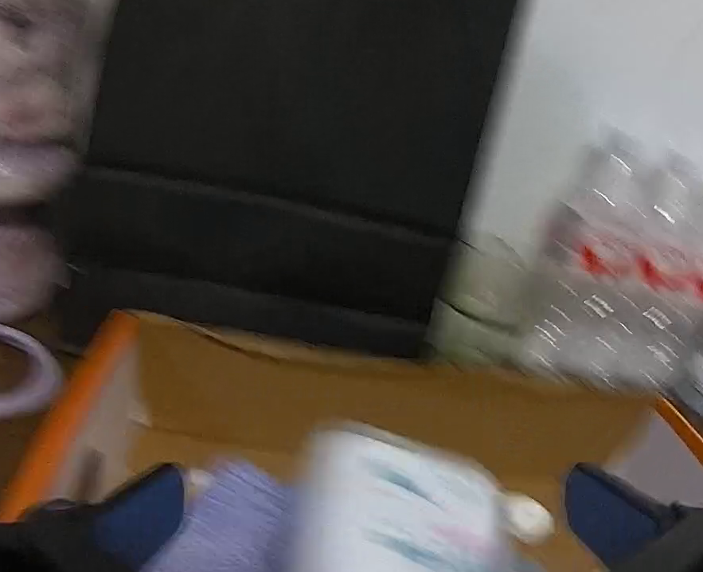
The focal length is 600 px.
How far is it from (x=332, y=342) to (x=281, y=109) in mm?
156

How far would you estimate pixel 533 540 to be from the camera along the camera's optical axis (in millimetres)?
304

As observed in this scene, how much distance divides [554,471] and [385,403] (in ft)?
0.424

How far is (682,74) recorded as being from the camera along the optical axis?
45.8cm

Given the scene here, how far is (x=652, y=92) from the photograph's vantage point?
1.521 feet

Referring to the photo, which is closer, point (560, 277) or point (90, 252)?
point (90, 252)

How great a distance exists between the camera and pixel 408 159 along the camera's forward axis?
36.1 centimetres

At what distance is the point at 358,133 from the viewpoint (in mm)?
357

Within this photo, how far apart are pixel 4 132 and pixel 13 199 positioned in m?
0.047

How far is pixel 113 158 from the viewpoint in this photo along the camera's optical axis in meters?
0.347

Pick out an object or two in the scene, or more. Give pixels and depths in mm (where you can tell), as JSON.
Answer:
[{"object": "white cotton-bud tub", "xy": [398, 528]}, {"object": "open cardboard box", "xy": [382, 401], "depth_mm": 330}]

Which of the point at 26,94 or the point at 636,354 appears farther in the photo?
the point at 636,354

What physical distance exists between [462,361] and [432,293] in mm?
116

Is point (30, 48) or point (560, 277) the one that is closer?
point (30, 48)

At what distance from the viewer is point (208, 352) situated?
31.1 centimetres

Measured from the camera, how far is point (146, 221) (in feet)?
1.189

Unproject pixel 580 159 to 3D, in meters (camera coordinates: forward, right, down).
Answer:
(0.486, 0.199, -0.112)

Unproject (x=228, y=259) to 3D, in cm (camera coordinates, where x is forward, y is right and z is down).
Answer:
(37.8, -7.9, -1.8)
